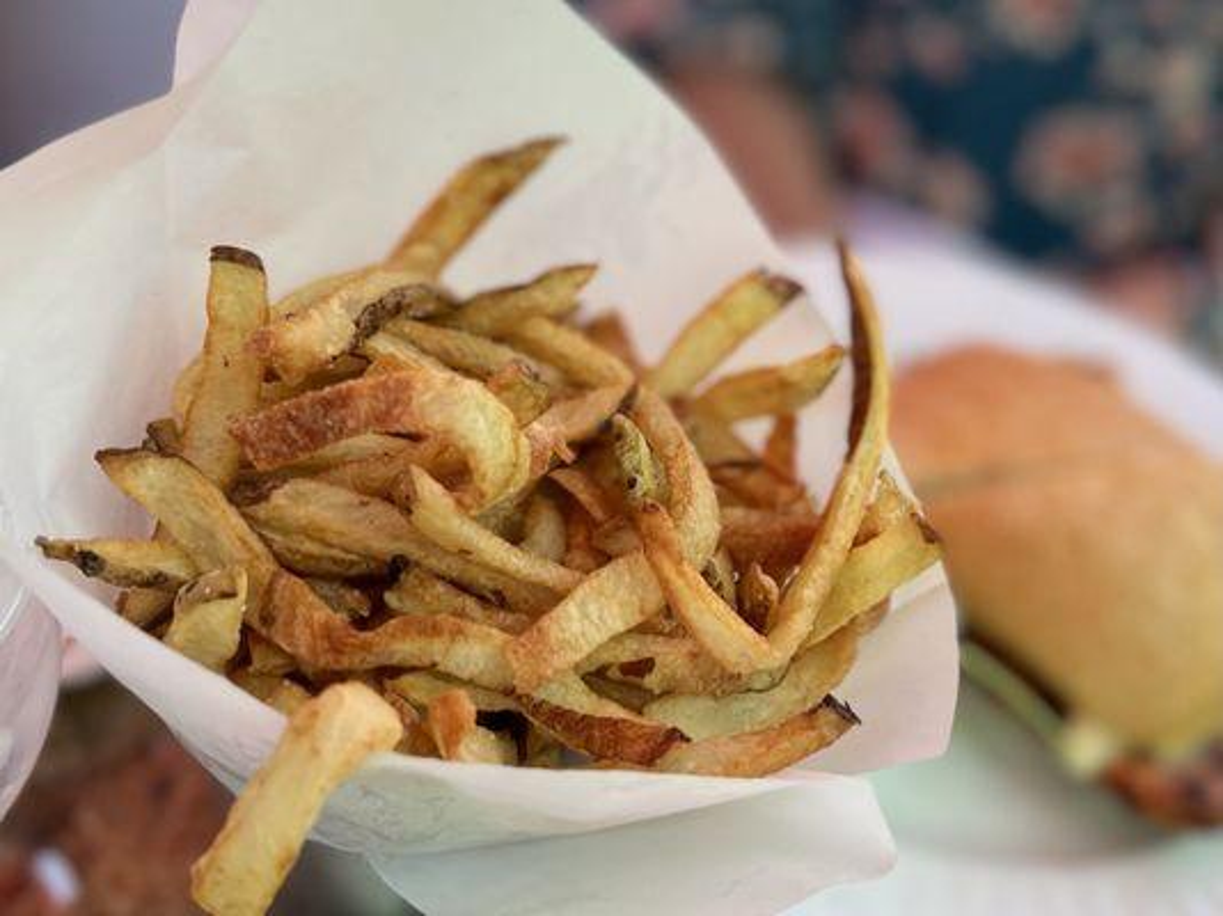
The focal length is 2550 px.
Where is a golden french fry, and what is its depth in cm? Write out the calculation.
Pixel: (848, 479)
Edges: (788, 658), (853, 255)
Size in the image = √((853 − 788)² + (658 − 255)²) = 408 px
Actual size ≈ 8.5 cm
Distance from the camera = focal length × actual size / size in the image = 2550 × 8.5 / 408 = 53.1 cm
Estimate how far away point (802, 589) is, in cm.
51.6
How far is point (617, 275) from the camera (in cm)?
65.8
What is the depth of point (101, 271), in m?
0.549
